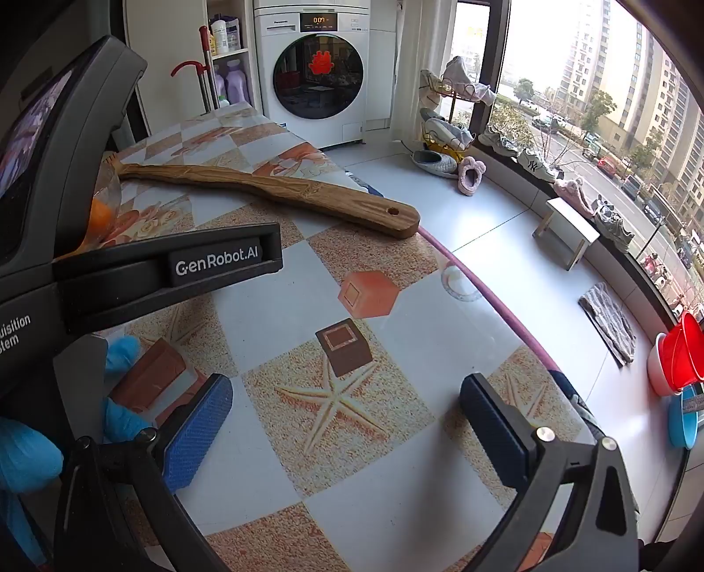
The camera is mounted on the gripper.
the spot at pixel (353, 140) z distance from camera (centimeters): 149.5
3D distance between the spot at pixel (499, 383) and the spot at pixel (353, 140) (centimeters): 173.8
distance camera to the spot at pixel (386, 71) (centimeters): 124.8
the spot at pixel (444, 253) range from camera (centimeters): 15.6
far object the spot at pixel (499, 383) vs the spot at pixel (561, 348): spot at pixel (561, 348)
the spot at pixel (317, 161) range from camera (centimeters): 22.3
3D distance between the spot at pixel (328, 401) and the spot at pixel (317, 161) (centimeters): 20.5
